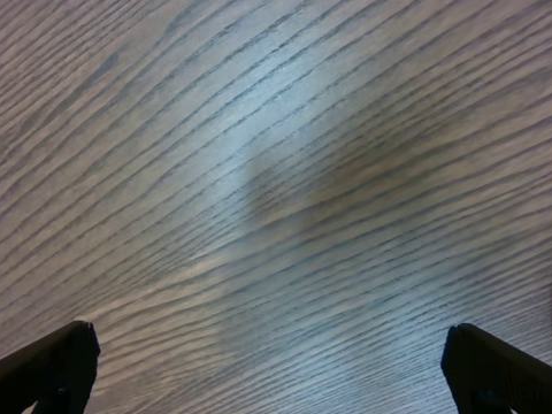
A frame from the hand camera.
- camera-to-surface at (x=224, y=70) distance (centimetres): 19.5
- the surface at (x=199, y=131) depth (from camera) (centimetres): 20.4
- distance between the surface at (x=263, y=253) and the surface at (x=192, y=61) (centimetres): 11.2
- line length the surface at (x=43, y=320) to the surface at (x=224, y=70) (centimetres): 20.2
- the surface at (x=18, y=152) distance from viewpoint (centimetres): 21.8
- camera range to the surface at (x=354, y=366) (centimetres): 22.8
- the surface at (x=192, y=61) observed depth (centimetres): 19.5
